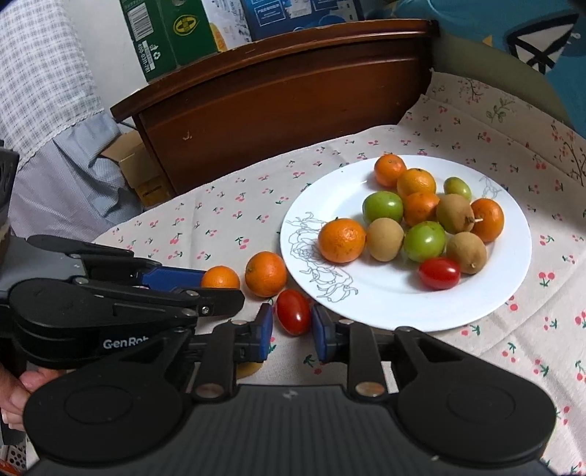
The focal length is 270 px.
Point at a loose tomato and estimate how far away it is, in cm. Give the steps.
Position in the image: (293, 311)
Edge pixels: (288, 289), (296, 336)
Size in pixels = √((296 - 288)² + (336 - 289)²) = 48 px
Actual size ≈ 2.9 cm
Distance = focal length · actual size / size in pixels = 270 · 2.9 / 48 = 16.3 cm
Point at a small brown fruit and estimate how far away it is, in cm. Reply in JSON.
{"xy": [249, 370], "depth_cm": 14.7}
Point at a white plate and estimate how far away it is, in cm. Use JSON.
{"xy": [403, 307], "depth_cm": 14.4}
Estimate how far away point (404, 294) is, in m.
0.153
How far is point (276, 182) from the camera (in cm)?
30.9
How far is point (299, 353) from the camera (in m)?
0.152
